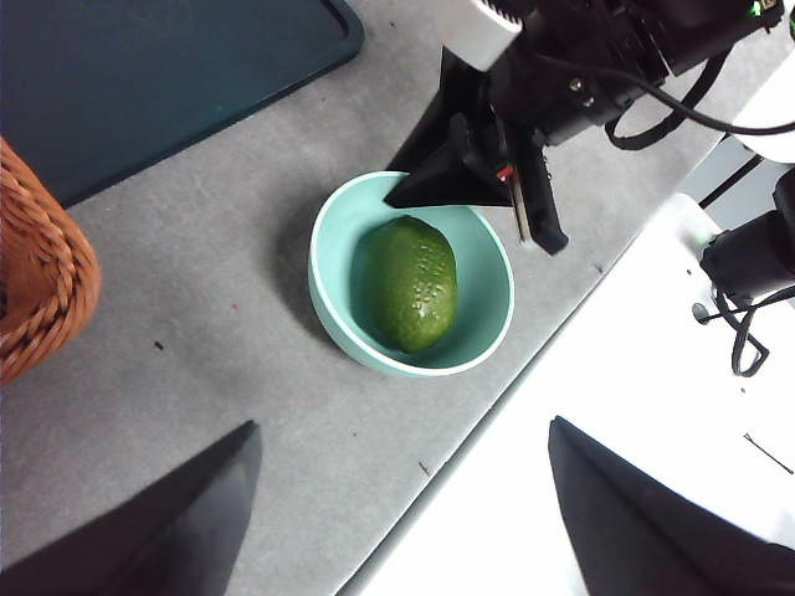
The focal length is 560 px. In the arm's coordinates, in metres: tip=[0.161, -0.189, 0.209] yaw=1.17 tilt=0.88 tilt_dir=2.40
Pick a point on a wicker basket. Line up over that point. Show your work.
Wicker basket: pixel (37, 275)
Where the gripper would land: (266, 513)
Offset right in the image ≈ -0.112 m
Offset up in the image ≈ 0.084 m
Image right, in the arm's axes = (cos(yaw), sin(yaw)) = (cos(1.17), sin(1.17)) = (0.390, 0.921)
Image up, in the arm's axes = (-sin(yaw), cos(yaw)) = (-0.921, 0.390)
Move = offset right × image right + offset up × image up = -0.112 × (0.390, 0.921) + 0.084 × (-0.921, 0.390) = (-0.121, -0.070) m
Goal = tip + move = (0.161, -0.189) + (-0.121, -0.070) = (0.040, -0.259) m
Length of the move = √((-0.121)² + (-0.070)²) = 0.140 m
Already lined up (within 0.02 m)? 0.140 ≥ 0.02, so no
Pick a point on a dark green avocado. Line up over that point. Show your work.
Dark green avocado: pixel (410, 283)
Where the gripper would land: (266, 513)
Offset right in the image ≈ 0.057 m
Offset up in the image ≈ 0.116 m
Image right, in the arm's axes = (cos(yaw), sin(yaw)) = (cos(1.17), sin(1.17)) = (0.390, 0.921)
Image up, in the arm's axes = (-sin(yaw), cos(yaw)) = (-0.921, 0.390)
Move = offset right × image right + offset up × image up = 0.057 × (0.390, 0.921) + 0.116 × (-0.921, 0.390) = (-0.085, 0.098) m
Goal = tip + move = (0.161, -0.189) + (-0.085, 0.098) = (0.076, -0.091) m
Length of the move = √((-0.085)² + 0.098²) = 0.130 m
Already lined up (within 0.02 m)? 0.130 ≥ 0.02, so no
